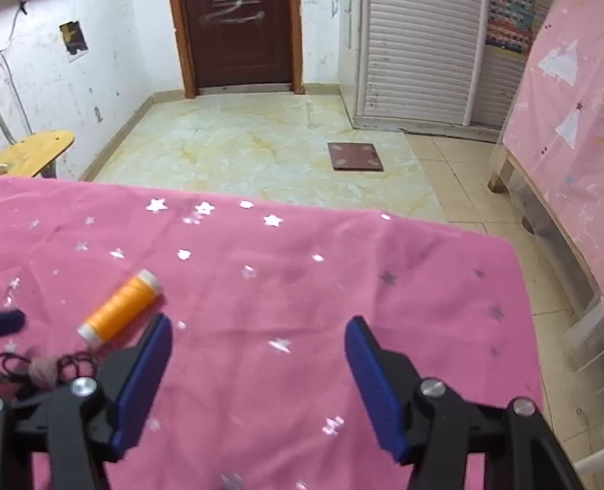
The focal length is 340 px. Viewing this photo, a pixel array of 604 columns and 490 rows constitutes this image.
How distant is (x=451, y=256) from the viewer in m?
0.213

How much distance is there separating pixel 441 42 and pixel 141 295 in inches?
77.97

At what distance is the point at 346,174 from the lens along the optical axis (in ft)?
5.272

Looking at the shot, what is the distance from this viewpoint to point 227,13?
1.927 metres

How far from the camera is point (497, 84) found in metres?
1.688

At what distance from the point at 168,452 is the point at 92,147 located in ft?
6.276

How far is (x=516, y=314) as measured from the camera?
182mm

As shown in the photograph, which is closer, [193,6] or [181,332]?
[181,332]

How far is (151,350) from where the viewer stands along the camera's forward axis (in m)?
0.088

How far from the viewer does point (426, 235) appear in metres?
0.224

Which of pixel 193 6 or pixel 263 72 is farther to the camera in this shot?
pixel 263 72

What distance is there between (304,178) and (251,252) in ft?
4.596

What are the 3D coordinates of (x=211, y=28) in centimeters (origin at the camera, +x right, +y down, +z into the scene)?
(-60.3, -157.6, 199.2)

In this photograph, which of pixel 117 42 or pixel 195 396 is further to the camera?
pixel 117 42

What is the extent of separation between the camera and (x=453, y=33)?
1.461m

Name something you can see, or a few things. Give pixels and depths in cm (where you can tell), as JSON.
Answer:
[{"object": "brown mat", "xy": [355, 155], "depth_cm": 171.5}, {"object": "yellow wooden chair", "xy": [34, 154], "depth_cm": 73.7}, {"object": "cable", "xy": [45, 366]}, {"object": "spool", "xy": [119, 307], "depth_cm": 16.7}]

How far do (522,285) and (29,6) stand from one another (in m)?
1.790

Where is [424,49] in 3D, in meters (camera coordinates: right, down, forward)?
(0.717, -1.073, 1.550)
